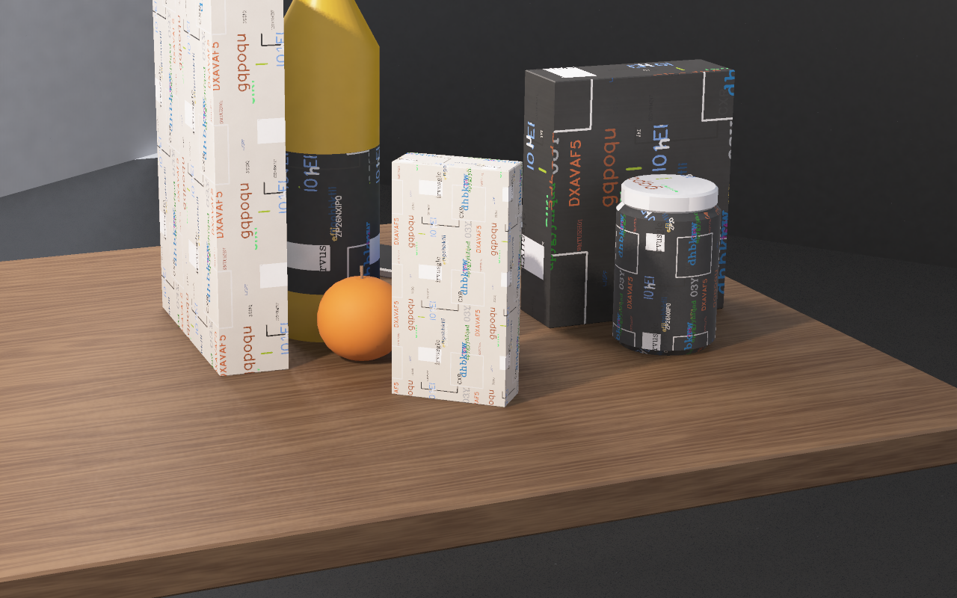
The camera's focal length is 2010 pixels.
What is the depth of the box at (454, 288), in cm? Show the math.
Actual size: about 18.2 cm
Opposite edges: (452, 400), (457, 156)
Size in pixels = sqrt((457 - 452)^2 + (400 - 156)^2) = 244 px
Distance from the camera = focal length * actual size / size in pixels = 2010 * 18.2 / 244 = 149.9 cm
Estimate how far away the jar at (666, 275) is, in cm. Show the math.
Actual size: about 14.6 cm
Opposite edges: (664, 355), (670, 174)
Size in pixels = sqrt((670 - 664)^2 + (355 - 174)^2) = 181 px
Distance from the camera = focal length * actual size / size in pixels = 2010 * 14.6 / 181 = 162.1 cm
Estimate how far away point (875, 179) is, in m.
5.17
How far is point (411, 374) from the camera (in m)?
1.49
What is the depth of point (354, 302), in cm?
154.6
